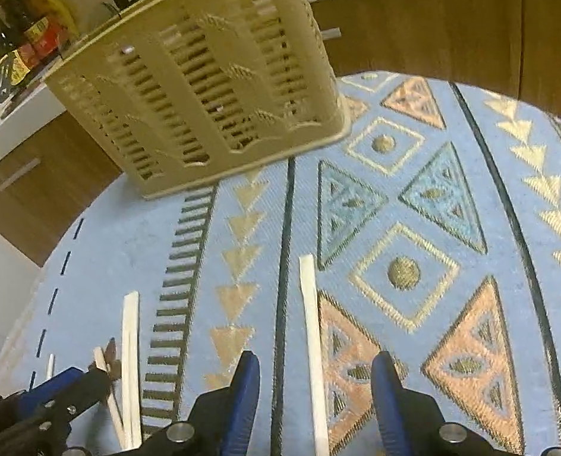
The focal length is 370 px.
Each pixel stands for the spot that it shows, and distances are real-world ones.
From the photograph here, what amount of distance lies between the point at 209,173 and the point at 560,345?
0.26 m

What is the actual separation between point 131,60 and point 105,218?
17.3 cm

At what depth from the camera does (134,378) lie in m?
0.20

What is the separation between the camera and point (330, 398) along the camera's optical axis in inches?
6.07

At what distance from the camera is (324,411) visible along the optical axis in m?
0.15

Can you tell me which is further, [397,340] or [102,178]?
[102,178]

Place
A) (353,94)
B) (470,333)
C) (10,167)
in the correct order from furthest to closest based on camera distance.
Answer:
(10,167)
(353,94)
(470,333)

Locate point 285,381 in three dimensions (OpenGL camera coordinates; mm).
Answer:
(2, -74, -167)

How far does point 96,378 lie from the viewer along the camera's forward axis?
19.0 centimetres

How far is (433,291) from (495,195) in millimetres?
72

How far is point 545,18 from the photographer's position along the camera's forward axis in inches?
12.17

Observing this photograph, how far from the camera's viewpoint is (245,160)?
10.65 inches

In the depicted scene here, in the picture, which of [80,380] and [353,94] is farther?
[353,94]

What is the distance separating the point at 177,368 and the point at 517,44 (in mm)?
500

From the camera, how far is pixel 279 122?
0.25 m

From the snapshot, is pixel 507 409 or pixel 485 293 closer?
pixel 507 409

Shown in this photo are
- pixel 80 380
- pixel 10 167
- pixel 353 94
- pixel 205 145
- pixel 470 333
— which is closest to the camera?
pixel 470 333

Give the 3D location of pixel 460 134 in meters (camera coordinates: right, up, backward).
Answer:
(0.119, 0.067, -0.221)

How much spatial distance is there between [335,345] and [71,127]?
49.1cm

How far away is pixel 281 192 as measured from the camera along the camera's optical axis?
9.73 inches

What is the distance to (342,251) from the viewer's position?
7.90 inches

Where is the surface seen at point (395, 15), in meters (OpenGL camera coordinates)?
(0.120, 0.243, -0.347)

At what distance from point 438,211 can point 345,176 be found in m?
0.07
